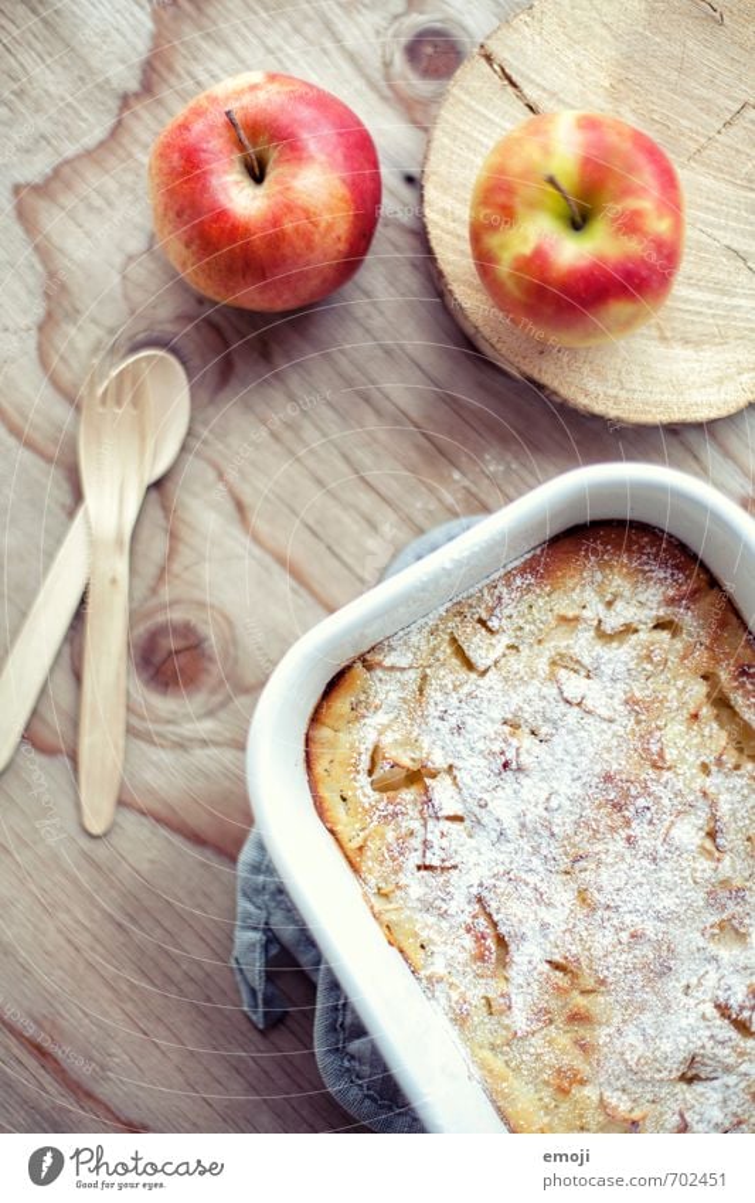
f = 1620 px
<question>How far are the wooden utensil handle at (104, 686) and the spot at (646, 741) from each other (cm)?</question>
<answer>18.1 centimetres.</answer>
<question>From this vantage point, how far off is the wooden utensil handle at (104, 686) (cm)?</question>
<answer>54.7 centimetres.</answer>
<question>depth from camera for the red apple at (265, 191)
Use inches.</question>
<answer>20.2 inches.</answer>
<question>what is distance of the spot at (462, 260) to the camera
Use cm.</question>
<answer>53.5 centimetres.</answer>
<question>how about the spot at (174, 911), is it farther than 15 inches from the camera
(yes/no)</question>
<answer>Yes.</answer>
